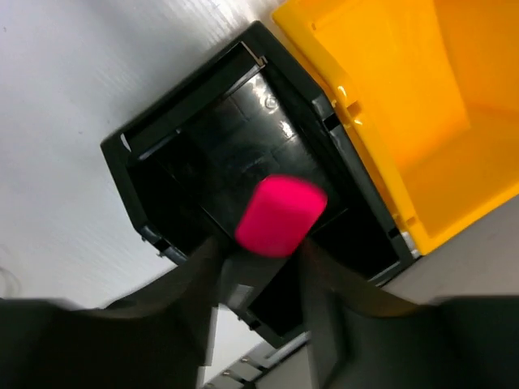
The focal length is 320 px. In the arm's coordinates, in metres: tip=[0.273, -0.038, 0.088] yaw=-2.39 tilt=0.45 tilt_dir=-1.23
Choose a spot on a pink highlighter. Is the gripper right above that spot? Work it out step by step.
Pink highlighter: at (285, 206)
Spot straight below the gripper: (259, 244)
Error right in the picture ≈ 0.008 m
Error up in the picture ≈ 0.028 m
Picture right, in the arm's axes = (cos(yaw), sin(yaw)) = (cos(-2.39), sin(-2.39)) = (-0.731, -0.683)
Picture up, in the arm's axes = (-sin(yaw), cos(yaw)) = (0.683, -0.731)
Move = error right × picture right + error up × picture up = 0.008 × (-0.731, -0.683) + 0.028 × (0.683, -0.731) = (0.013, -0.026) m
Goal = tip + move = (0.273, -0.038) + (0.013, -0.026) = (0.286, -0.064) m
Length of the move = √(0.013² + (-0.026)²) = 0.029 m
Lined up (within 0.02 m)? 0.029 ≥ 0.02, so no
